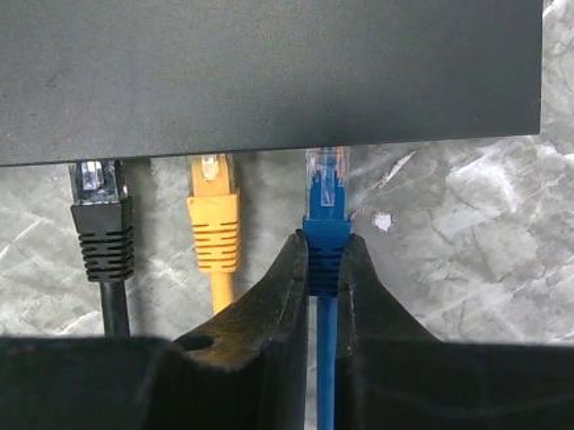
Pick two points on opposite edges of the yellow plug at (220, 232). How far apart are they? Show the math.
Physical size: about 1.2 cm
Edge pixels: (193, 234), (240, 232)
Size in pixels = sqrt((240 - 193)^2 + (234 - 232)^2) = 47 px
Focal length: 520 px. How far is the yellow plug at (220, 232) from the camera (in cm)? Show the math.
Depth = focal length * physical size / size in pixels = 520 * 1.2 / 47 = 13.3 cm
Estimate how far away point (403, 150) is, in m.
0.157
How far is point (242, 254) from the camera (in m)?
0.157
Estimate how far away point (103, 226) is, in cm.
13.4
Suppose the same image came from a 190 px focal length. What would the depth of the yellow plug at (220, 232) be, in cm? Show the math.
Depth = focal length * physical size / size in pixels = 190 * 1.2 / 47 = 4.9 cm
